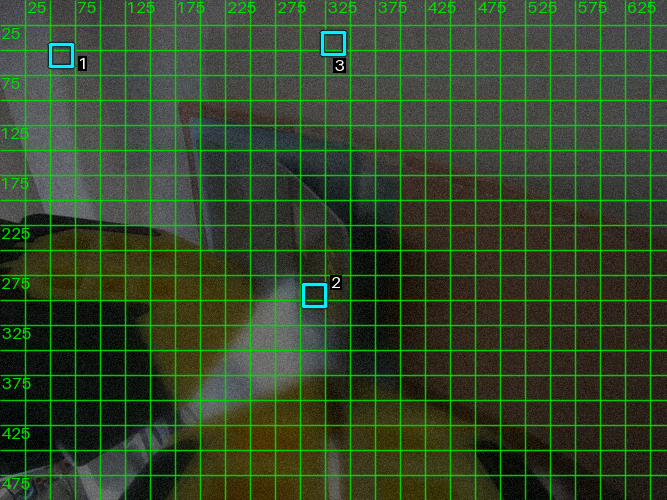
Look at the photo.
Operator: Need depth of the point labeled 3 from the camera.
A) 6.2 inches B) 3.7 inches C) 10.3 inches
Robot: B
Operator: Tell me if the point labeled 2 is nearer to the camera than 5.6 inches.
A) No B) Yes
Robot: B
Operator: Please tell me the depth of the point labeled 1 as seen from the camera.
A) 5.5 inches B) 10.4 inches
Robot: B
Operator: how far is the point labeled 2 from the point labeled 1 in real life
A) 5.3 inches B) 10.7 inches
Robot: B
